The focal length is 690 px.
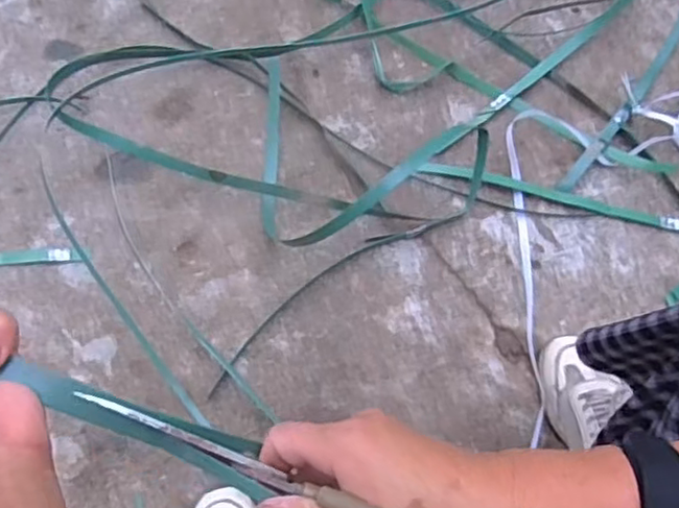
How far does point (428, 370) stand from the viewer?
0.812m

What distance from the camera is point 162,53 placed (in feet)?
3.180

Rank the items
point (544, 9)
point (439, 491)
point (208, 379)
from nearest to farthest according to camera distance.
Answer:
1. point (439, 491)
2. point (208, 379)
3. point (544, 9)

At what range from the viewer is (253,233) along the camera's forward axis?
2.861 feet

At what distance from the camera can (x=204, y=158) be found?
90.7cm

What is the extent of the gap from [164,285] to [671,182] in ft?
2.181

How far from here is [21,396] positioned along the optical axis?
290mm

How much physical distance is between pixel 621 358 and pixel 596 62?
521 millimetres

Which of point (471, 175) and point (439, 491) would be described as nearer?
point (439, 491)

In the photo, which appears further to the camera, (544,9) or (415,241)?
(544,9)

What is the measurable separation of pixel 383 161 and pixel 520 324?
27.7 centimetres

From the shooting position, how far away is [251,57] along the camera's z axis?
0.949m

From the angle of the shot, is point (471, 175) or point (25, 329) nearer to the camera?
point (25, 329)

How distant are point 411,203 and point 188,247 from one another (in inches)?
11.26

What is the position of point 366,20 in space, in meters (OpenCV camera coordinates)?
(0.037, -0.321, 0.971)

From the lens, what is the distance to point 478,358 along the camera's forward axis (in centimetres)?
82.1

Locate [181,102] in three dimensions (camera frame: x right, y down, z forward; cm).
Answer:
(-21.2, -20.2, 94.0)

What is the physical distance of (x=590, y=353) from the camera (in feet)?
2.147

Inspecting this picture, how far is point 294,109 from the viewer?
3.054ft

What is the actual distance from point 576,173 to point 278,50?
437mm

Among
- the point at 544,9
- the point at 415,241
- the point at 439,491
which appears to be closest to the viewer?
the point at 439,491

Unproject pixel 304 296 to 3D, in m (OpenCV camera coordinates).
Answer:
(-0.043, 0.053, 0.841)
